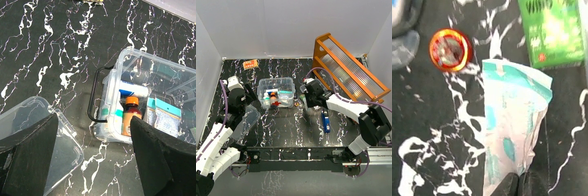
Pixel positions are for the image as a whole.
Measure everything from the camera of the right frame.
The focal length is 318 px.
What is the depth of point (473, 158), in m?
0.216
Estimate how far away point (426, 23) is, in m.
0.196
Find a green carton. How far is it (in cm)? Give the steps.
Pixel: (549, 10)
Edges: (521, 16), (577, 5)
Apparent span = √((577 - 521)² + (16 - 5)²) = 57 px
True span ≈ 3.0 cm
Distance from the camera = focal length · true span / apparent span = 318 · 3.0 / 57 = 16.7 cm
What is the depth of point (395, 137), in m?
0.217
